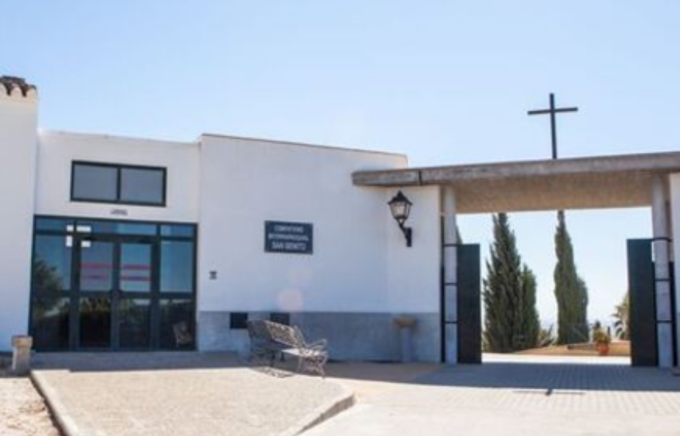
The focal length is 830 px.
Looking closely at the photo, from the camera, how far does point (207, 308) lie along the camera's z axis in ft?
50.8

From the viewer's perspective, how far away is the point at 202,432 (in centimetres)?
746

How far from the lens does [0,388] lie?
970 cm

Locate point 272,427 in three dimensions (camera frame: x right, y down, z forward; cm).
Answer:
(-63, 198, 785)

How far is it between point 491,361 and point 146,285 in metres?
7.05

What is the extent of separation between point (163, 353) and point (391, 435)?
25.0 feet

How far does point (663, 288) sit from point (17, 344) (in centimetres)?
1076

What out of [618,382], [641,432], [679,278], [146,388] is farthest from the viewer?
[679,278]

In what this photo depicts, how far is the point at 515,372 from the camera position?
13.8 m

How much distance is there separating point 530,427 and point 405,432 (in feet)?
4.12

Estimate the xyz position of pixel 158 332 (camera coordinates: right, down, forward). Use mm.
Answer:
(-3349, 2112, 15455)

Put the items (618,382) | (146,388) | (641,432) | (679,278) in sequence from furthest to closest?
1. (679,278)
2. (618,382)
3. (146,388)
4. (641,432)

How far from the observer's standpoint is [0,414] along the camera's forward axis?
8.04 meters

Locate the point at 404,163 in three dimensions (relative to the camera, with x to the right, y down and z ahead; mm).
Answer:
(1335, -1136, 17125)

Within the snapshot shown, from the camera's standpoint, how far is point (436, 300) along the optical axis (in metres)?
16.0

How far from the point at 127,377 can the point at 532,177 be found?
798 cm

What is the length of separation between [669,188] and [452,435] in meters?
9.08

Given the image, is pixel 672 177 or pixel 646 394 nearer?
pixel 646 394

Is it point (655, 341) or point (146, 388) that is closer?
point (146, 388)

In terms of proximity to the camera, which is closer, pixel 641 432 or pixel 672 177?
pixel 641 432

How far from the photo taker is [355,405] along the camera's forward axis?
381 inches

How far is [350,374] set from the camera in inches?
525

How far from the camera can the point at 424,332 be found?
1596 centimetres
